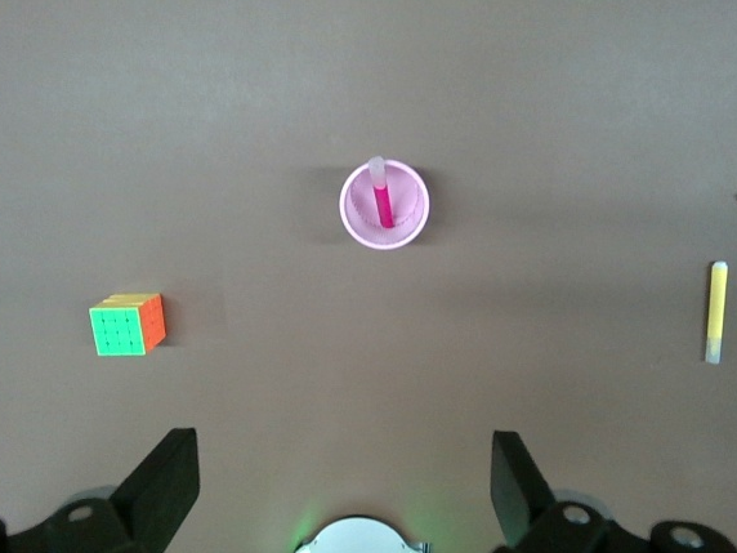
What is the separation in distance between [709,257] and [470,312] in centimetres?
29.7

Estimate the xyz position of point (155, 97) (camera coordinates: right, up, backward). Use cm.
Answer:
(-24.5, 20.6, -57.2)

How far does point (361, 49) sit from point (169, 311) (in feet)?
1.300

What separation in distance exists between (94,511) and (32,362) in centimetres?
68.4

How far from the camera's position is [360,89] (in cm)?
56.1

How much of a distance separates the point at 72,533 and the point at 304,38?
1.799 feet

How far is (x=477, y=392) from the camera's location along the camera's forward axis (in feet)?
2.153

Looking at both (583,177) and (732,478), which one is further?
(732,478)

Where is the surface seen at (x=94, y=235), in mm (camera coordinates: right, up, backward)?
(-338, 51, -618)

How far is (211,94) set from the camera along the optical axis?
56.9cm

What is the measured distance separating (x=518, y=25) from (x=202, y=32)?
1.141 feet

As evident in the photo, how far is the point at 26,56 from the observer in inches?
22.26

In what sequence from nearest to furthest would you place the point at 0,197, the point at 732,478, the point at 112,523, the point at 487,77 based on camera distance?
the point at 112,523, the point at 487,77, the point at 0,197, the point at 732,478

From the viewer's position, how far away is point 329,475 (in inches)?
27.49

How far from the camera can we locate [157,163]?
1.941 feet

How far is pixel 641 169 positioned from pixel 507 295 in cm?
21.3

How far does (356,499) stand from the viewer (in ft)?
2.322

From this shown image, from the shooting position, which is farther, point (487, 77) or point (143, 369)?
point (143, 369)

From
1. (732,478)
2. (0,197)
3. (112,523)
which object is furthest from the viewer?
(732,478)

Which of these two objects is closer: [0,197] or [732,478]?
[0,197]

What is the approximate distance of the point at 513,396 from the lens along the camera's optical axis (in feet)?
2.151

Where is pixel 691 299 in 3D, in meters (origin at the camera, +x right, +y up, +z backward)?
(0.403, -0.029, -0.613)

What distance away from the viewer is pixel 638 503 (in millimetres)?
692
